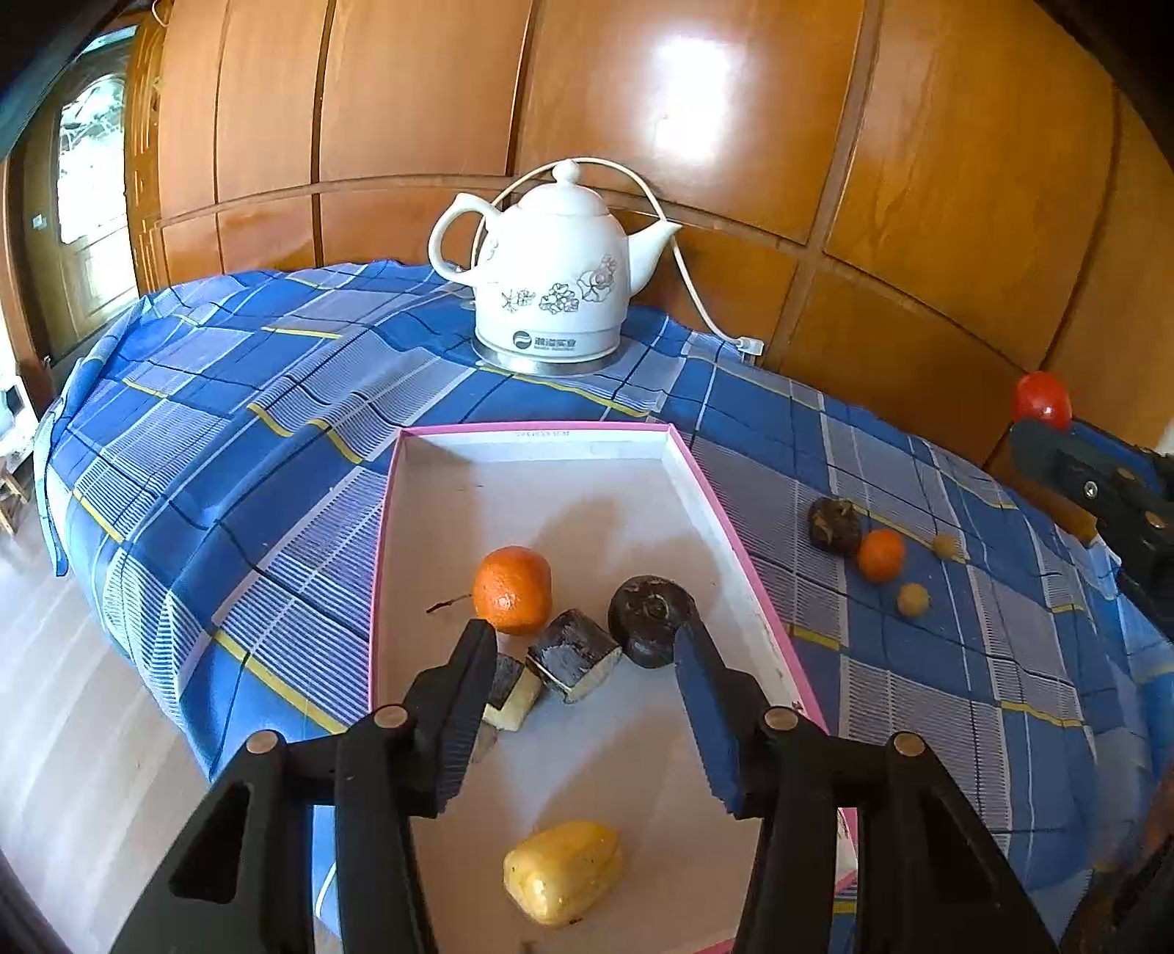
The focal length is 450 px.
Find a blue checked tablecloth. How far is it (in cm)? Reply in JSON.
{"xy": [241, 412], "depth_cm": 28.6}
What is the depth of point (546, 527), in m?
0.268
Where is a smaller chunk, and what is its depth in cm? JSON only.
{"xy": [513, 690], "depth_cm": 16.5}
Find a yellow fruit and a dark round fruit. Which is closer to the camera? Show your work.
Yellow fruit: at (562, 868), depth ≈ 11.8 cm
Dark round fruit: at (649, 621), depth ≈ 20.4 cm
Compare the depths: 11.8 < 20.4
Closer to the camera: yellow fruit
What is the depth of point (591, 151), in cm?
41.3
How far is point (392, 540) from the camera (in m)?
0.225
